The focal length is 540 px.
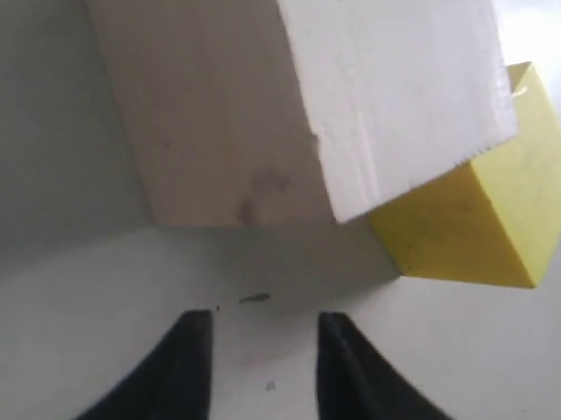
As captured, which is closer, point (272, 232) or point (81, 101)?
point (81, 101)

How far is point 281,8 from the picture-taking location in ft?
0.33

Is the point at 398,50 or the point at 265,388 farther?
the point at 265,388

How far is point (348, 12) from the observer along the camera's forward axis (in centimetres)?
11.3

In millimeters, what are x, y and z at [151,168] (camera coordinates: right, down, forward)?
(-38, -12, 160)

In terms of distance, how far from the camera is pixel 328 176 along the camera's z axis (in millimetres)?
108

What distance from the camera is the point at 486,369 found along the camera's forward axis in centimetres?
28.7

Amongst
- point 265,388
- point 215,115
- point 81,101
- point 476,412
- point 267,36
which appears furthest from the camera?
point 476,412

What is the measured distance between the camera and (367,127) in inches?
4.57

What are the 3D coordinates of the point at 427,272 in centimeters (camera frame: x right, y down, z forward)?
(6.2, 2.6, 23.2)

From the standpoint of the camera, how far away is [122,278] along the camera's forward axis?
161 millimetres

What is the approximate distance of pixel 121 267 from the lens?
6.35 inches

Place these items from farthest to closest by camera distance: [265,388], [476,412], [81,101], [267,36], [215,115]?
[476,412] → [265,388] → [81,101] → [215,115] → [267,36]

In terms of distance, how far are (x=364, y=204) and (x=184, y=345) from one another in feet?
0.15

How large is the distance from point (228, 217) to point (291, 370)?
0.293 feet

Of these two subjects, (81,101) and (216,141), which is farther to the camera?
(81,101)

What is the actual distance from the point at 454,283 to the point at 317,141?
7.42 inches

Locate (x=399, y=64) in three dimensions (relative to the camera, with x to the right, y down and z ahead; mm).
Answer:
(27, -33, 124)

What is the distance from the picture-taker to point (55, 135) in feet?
0.49

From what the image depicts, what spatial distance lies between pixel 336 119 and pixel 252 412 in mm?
121

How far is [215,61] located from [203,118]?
0.051ft

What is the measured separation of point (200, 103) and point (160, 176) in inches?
1.44

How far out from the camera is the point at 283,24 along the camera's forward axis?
0.334 feet
